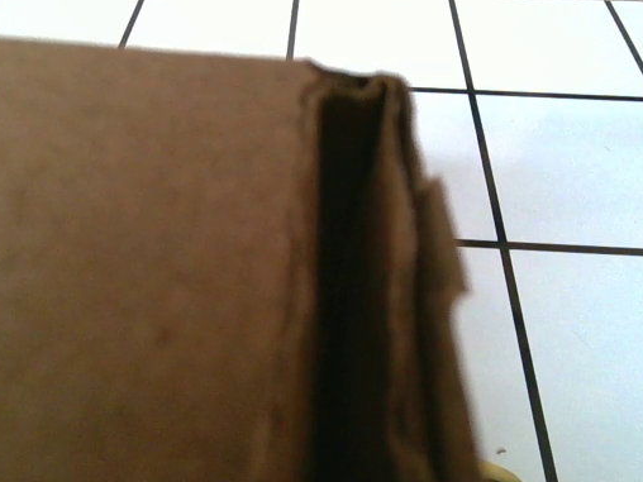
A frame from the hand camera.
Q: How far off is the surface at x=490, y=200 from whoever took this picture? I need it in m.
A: 0.232 meters
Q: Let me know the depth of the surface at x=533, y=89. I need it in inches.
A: 10.9 inches
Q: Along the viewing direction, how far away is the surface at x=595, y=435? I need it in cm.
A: 17.4 centimeters
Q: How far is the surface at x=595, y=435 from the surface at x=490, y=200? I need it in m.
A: 0.104 meters
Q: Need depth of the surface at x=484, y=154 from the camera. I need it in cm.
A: 24.8 centimeters
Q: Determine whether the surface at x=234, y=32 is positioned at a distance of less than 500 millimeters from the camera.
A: Yep
